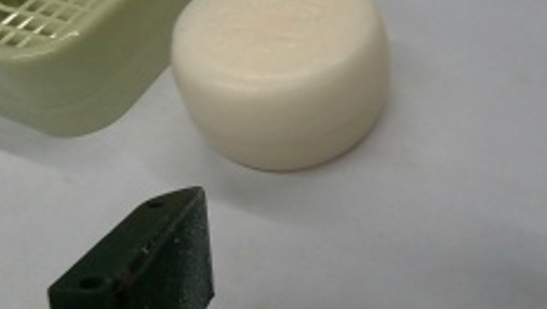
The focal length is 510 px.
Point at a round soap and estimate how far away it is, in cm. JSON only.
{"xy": [279, 31], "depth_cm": 14.6}
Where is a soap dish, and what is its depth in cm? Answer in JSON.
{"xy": [36, 22], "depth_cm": 19.7}
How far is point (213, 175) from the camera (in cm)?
16.5
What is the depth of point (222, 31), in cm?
14.8
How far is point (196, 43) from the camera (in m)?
0.147
